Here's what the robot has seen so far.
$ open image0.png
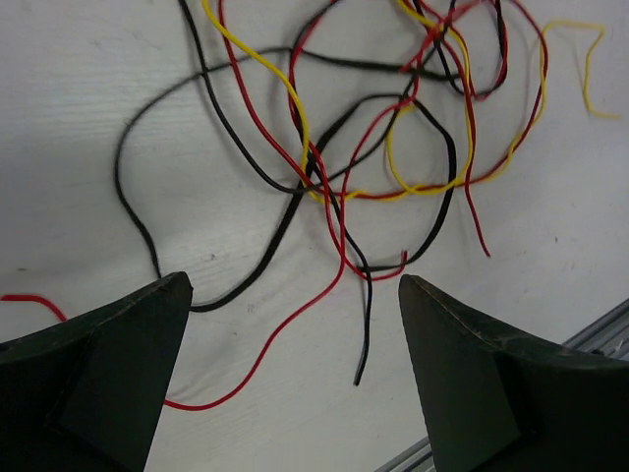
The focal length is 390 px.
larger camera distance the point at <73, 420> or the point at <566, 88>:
the point at <566, 88>
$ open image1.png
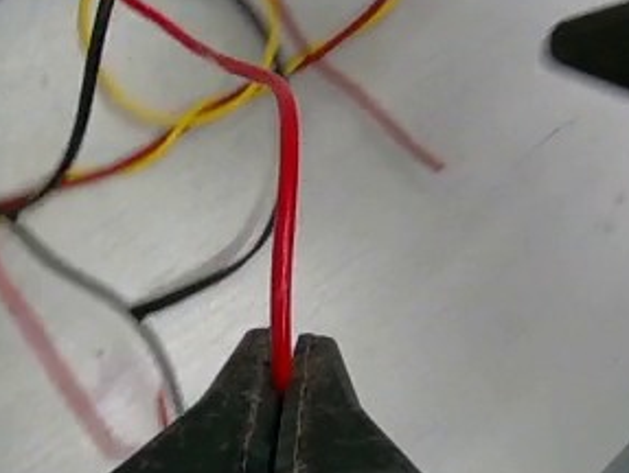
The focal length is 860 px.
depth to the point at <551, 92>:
41.2cm
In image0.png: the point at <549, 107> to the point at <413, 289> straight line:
35.6cm
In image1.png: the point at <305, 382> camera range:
11.7cm
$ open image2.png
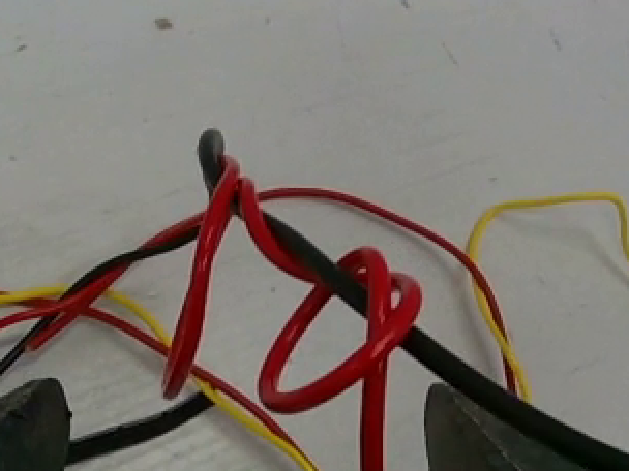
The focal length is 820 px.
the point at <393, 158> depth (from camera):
33.4cm
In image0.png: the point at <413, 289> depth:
13.2cm
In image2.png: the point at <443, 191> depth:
33.7cm
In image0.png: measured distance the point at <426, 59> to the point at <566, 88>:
20.5cm
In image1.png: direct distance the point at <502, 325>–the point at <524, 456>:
6.4cm
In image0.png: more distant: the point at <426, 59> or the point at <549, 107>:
the point at <549, 107>
